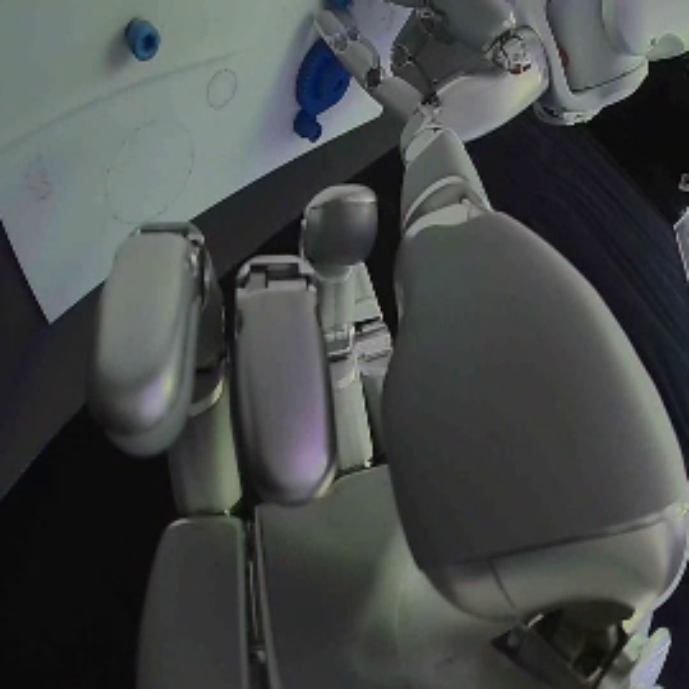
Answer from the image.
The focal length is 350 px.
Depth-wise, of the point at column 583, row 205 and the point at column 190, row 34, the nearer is the point at column 190, row 34.
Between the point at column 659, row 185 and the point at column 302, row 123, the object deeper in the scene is the point at column 659, row 185.
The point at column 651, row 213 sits 1.9 m from the camera.
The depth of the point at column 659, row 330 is 1.2 m.
